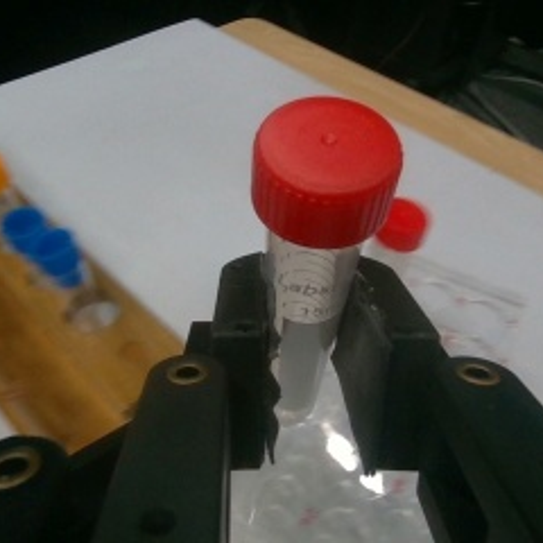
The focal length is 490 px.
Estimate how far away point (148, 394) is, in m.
0.065
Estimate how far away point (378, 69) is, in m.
1.562
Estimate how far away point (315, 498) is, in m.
0.174
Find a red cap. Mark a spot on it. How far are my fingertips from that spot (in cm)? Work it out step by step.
Where the fingertips would meet: pixel (293, 299), depth ≈ 11.2 cm
Red cap: pixel (326, 152), depth ≈ 5.4 cm
Ahead = object depth − fingertip depth = 5.4 − 11.2 = -5.8 cm
Right of the fingertips ≈ -0.1 cm
Down from the fingertips ≈ -2.0 cm
Distance = √(ahead² + right² + down²) = √((-5.8)² + (-0.1)² + (-2.0)²) = 6.1 cm
